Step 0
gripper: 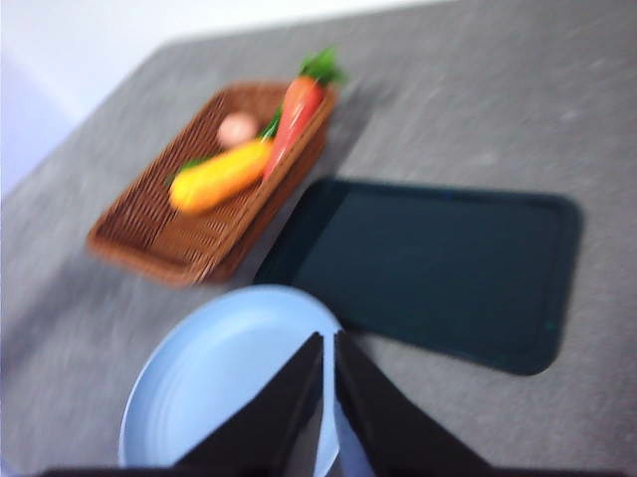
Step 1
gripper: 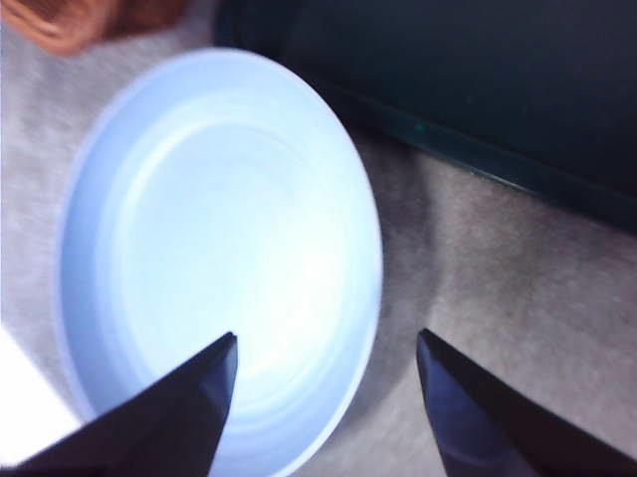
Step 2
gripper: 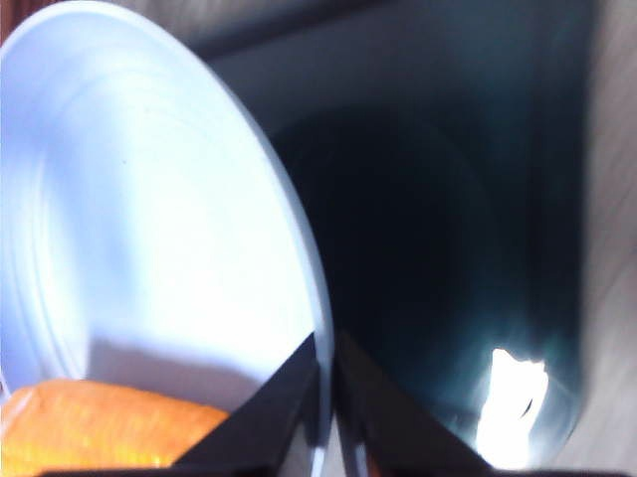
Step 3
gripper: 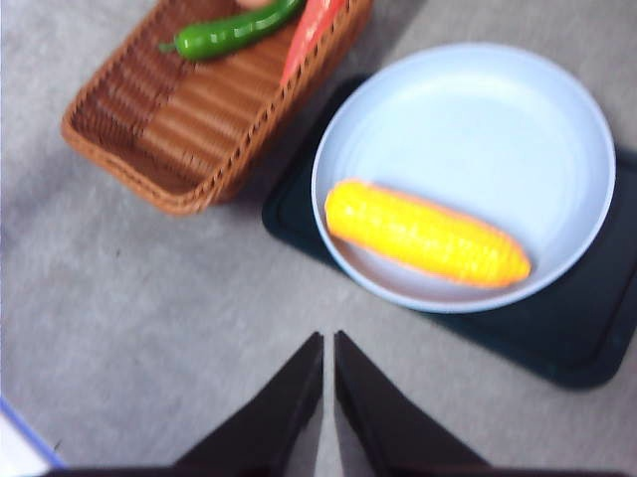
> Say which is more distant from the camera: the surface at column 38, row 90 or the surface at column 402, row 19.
The surface at column 38, row 90.
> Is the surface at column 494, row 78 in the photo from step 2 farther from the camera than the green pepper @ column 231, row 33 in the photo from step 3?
No.
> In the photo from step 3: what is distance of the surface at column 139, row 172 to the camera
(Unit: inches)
13.6 inches.
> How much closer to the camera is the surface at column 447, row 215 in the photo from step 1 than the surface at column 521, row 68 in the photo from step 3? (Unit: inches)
5.9 inches.
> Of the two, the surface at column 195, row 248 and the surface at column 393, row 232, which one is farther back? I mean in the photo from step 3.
The surface at column 195, row 248.
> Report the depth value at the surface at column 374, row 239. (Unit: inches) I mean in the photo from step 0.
16.4 inches.
